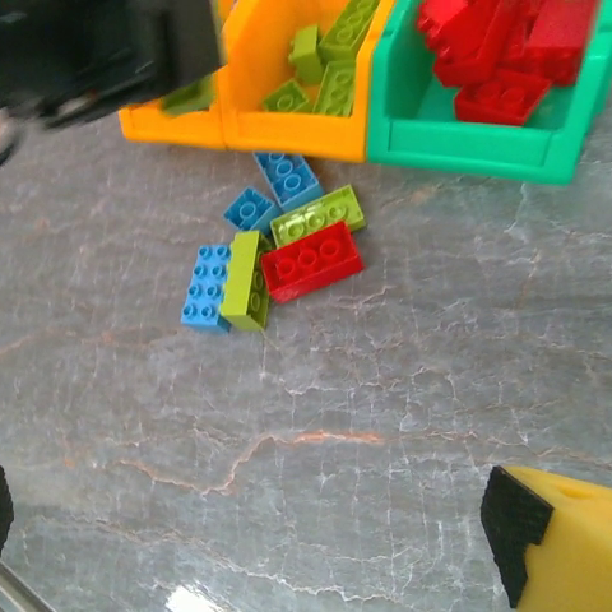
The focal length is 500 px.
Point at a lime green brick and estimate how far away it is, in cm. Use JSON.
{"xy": [338, 204], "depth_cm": 35.2}
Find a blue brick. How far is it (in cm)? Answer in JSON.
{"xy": [291, 177], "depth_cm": 36.8}
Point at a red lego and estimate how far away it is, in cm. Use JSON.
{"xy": [313, 262], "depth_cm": 33.2}
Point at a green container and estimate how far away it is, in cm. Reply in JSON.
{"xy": [415, 130], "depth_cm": 30.9}
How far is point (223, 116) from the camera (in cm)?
38.6
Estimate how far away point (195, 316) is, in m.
0.361
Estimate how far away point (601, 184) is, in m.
0.292
